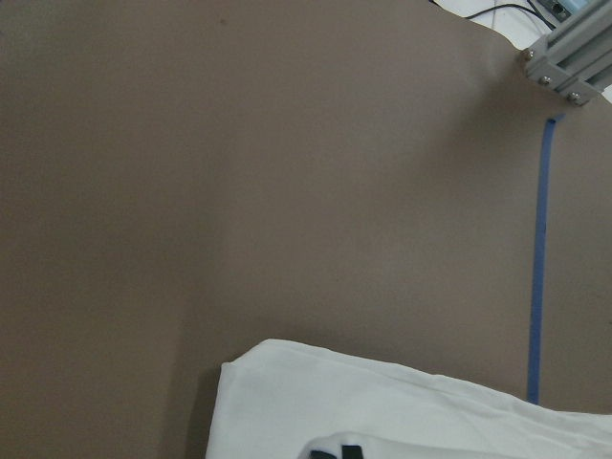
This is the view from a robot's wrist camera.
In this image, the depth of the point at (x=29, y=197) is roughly 229 millimeters.
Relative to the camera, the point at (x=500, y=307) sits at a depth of 312 millimeters.
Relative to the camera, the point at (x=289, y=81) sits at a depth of 305 millimeters.
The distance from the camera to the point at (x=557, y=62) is 362 millimeters.
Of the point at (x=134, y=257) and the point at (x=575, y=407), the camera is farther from the point at (x=575, y=407).
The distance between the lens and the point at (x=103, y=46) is 266 millimeters.
